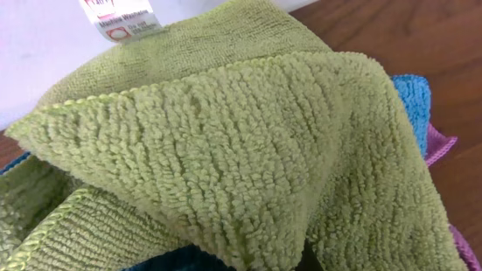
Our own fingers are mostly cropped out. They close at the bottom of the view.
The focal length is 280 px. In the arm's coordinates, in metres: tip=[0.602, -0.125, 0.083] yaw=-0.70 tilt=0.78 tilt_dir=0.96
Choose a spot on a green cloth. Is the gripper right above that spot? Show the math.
Green cloth: pixel (241, 157)
Where the gripper would land: (288, 260)
Offset right in the image ≈ -0.008 m
Offset up in the image ≈ 0.026 m
Image right, in the arm's axes = (cos(yaw), sin(yaw)) = (cos(-0.70), sin(-0.70)) = (0.765, -0.644)
Image up, in the arm's axes = (-sin(yaw), cos(yaw)) = (0.644, 0.765)
Move = offset right × image right + offset up × image up = -0.008 × (0.765, -0.644) + 0.026 × (0.644, 0.765) = (0.011, 0.025) m
Target = tip + move = (0.602, -0.125) + (0.011, 0.025) = (0.613, -0.100) m
Length of the move = √(0.011² + 0.025²) = 0.027 m
Lined up (within 0.02 m)? 0.027 ≥ 0.02, so no
